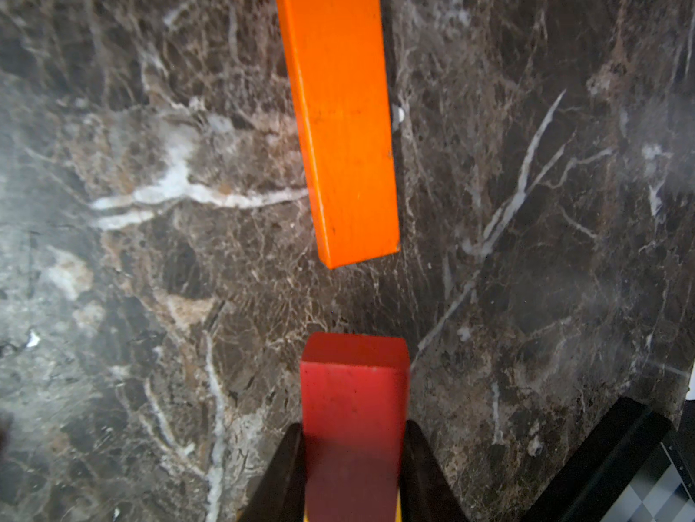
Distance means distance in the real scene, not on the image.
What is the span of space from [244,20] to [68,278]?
9.2 centimetres

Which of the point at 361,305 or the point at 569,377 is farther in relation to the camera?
the point at 569,377

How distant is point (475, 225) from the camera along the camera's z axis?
137mm

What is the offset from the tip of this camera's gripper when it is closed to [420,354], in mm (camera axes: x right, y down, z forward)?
(35, -10, 48)

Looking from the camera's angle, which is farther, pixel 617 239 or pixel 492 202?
pixel 617 239

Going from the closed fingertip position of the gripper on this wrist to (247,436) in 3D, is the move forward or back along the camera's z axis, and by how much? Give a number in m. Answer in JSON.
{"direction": "forward", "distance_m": 0.028}

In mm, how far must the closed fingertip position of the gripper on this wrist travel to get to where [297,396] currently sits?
38

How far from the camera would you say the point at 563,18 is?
5.04 inches

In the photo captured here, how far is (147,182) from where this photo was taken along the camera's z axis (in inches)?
3.62

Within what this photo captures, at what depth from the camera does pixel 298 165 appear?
10.6 cm

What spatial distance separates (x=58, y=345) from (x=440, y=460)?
0.18 meters

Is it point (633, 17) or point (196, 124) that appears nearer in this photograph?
point (196, 124)

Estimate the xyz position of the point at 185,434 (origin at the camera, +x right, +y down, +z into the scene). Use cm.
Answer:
(-6.3, 6.3, 11.3)

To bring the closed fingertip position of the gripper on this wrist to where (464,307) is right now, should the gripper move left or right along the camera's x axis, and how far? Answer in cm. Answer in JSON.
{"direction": "right", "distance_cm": 5.8}

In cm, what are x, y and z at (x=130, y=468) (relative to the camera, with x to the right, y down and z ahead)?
(-8.2, 7.3, 10.9)

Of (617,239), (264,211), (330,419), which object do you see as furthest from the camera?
(617,239)

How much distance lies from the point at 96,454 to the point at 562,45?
0.794 feet

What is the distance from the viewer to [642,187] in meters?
0.17

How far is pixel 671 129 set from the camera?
0.17 metres

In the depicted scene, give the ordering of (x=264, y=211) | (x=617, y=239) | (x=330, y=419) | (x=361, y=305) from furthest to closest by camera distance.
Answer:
(x=617, y=239)
(x=361, y=305)
(x=264, y=211)
(x=330, y=419)

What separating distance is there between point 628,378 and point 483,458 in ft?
0.42

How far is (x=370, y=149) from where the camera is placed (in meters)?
0.10

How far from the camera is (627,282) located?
0.18 metres

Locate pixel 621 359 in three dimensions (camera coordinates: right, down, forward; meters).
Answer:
(0.191, 0.064, 0.201)

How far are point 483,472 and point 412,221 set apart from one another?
6.24 inches

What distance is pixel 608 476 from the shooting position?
0.618ft

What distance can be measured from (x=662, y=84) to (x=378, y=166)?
0.569 ft
